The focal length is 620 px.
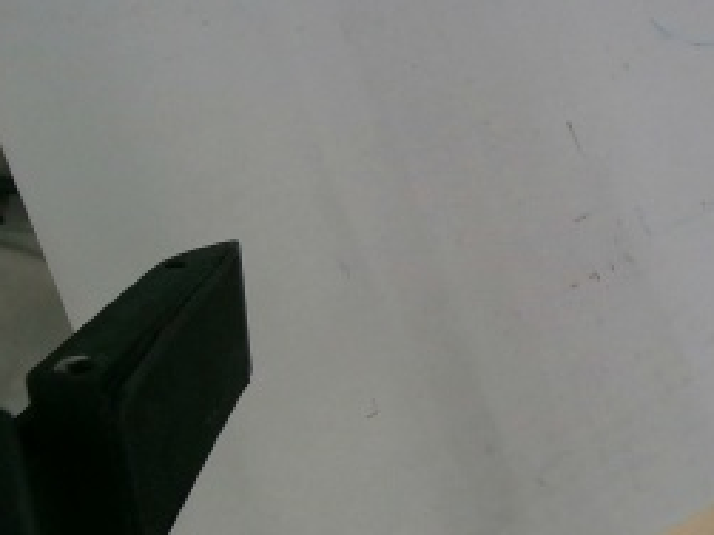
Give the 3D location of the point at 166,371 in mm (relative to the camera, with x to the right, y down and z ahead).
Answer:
(-22, 12, 75)

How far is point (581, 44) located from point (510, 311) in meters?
0.136

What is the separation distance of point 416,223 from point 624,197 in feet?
0.330

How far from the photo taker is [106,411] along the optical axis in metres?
0.066

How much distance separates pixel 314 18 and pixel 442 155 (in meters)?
0.088

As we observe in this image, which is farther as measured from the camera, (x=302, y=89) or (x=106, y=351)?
(x=302, y=89)

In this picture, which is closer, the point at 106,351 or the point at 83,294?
the point at 106,351

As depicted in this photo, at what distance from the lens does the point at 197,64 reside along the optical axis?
287mm

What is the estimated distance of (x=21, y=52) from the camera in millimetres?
288

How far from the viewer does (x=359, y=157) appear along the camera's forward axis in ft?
0.928

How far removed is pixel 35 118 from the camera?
28.5 cm

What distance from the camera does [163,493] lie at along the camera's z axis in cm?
7.7

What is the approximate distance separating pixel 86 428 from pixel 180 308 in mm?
18

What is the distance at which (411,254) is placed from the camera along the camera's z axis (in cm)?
27.9

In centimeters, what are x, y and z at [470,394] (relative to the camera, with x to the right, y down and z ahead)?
(5.1, 5.6, 27.3)

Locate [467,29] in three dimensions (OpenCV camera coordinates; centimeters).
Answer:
(5.3, -11.4, 28.8)

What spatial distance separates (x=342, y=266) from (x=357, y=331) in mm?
30

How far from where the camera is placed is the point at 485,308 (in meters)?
0.276

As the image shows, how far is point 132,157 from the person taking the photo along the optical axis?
0.283 meters

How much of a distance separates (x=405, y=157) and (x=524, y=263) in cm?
7.3

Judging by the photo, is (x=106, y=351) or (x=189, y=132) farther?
(x=189, y=132)
